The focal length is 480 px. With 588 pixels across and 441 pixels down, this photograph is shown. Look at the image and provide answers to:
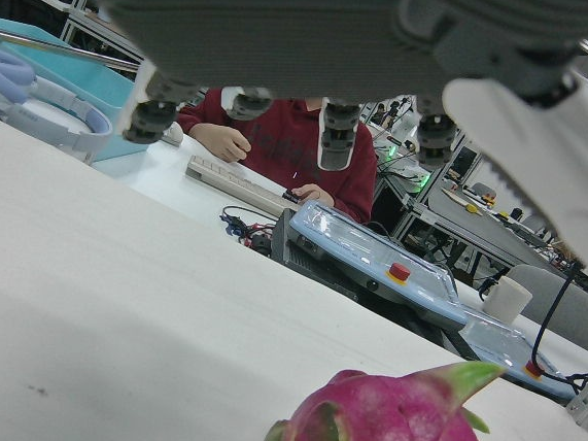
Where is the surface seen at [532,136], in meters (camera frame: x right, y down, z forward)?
(0.041, -0.014, 0.080)

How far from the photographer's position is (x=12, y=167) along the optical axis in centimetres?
44.8

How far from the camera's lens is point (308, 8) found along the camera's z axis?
78 millimetres

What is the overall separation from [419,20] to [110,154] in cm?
78.9

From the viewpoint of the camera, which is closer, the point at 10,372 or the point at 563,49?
the point at 563,49

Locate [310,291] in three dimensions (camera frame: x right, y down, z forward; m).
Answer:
(0.019, 0.080, 0.544)

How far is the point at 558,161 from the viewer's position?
0.261ft

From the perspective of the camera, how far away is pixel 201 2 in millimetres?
78

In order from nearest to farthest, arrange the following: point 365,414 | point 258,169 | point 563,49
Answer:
point 563,49 < point 365,414 < point 258,169

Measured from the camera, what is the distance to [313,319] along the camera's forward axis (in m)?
0.488

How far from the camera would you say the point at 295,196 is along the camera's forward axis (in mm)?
1133

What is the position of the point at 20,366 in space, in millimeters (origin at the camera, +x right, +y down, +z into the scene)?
(-151, 81, 265)

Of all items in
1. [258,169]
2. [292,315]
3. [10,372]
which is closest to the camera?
[10,372]

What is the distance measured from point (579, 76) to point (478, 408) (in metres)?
0.505

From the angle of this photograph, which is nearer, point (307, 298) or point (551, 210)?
point (551, 210)

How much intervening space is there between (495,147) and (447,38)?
23 mm

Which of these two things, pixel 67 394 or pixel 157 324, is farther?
pixel 157 324

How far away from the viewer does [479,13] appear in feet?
0.226

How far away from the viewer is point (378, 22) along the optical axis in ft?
0.260

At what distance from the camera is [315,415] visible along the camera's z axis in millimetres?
236

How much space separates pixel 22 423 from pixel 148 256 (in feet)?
0.686

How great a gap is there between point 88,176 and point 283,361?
11.45 inches

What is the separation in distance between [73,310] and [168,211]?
22.4 cm
